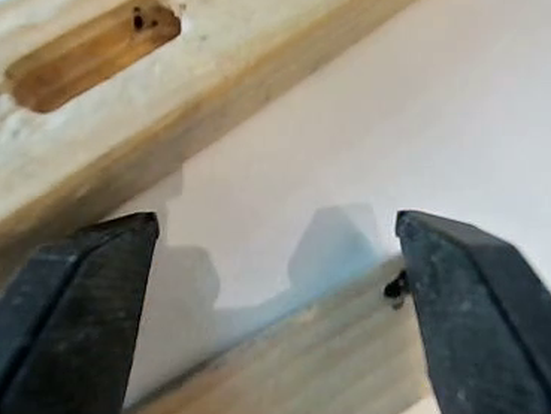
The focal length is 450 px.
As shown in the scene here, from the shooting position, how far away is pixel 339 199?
116mm

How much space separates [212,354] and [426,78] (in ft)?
0.303

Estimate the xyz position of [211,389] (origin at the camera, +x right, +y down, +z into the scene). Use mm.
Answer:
(-13, 38, 95)

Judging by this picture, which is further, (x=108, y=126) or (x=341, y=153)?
(x=341, y=153)

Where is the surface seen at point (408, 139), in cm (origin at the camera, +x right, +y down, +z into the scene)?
(3.6, -1.8, 12.1)

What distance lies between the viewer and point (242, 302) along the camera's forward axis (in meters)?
0.108

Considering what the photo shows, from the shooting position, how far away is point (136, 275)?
0.090 m

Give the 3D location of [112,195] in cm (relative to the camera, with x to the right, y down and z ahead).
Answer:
(-3.5, -0.3, 9.9)

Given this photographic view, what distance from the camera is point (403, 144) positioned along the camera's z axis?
0.121m

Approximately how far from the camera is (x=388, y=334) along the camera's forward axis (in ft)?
0.338

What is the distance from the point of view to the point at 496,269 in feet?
0.217

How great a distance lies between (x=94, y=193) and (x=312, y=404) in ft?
0.206

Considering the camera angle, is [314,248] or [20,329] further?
[314,248]

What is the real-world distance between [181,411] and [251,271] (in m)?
0.033

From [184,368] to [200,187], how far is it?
0.137ft

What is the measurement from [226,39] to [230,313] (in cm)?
6.1

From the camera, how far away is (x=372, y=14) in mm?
115

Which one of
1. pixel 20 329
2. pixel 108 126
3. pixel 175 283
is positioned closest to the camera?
pixel 20 329

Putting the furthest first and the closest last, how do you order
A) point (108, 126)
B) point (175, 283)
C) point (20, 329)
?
point (175, 283) > point (108, 126) > point (20, 329)

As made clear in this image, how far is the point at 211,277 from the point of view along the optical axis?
0.354 ft

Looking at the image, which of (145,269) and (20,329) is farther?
(145,269)

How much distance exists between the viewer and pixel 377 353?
102 mm
